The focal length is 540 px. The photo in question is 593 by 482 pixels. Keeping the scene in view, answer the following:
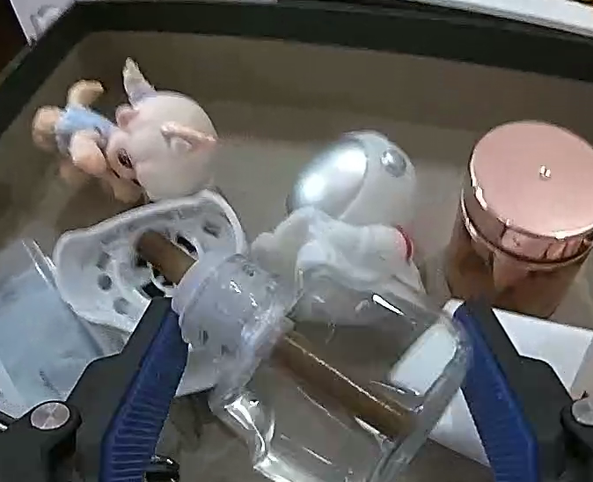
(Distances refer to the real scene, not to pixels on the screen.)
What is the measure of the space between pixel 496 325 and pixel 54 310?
130 mm

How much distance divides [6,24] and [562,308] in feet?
7.06

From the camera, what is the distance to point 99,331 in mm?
153

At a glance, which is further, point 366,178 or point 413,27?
point 413,27

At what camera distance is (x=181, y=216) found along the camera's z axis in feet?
0.52

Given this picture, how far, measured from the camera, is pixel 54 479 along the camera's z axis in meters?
0.07

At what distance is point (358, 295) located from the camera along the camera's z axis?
0.11 metres

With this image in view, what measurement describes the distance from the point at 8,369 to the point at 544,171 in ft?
0.56

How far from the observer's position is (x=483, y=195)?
145 mm

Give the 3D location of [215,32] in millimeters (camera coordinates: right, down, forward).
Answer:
(-36, -90, 224)

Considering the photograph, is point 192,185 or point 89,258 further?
point 192,185

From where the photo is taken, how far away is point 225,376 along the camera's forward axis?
0.359ft

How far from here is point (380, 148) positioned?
167 mm

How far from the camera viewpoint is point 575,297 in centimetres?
17.8

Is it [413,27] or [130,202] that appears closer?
[413,27]

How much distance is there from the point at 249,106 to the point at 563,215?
15.5 centimetres

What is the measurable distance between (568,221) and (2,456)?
141mm

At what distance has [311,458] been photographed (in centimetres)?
10.5

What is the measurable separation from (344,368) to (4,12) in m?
2.26

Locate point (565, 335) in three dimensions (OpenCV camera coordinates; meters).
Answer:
(0.066, 0.025, 0.122)

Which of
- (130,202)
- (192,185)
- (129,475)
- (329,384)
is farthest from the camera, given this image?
(130,202)

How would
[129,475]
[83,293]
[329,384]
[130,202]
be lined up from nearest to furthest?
[129,475], [329,384], [83,293], [130,202]

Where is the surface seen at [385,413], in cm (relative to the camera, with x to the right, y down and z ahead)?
(1.7, 3.4, 10.2)
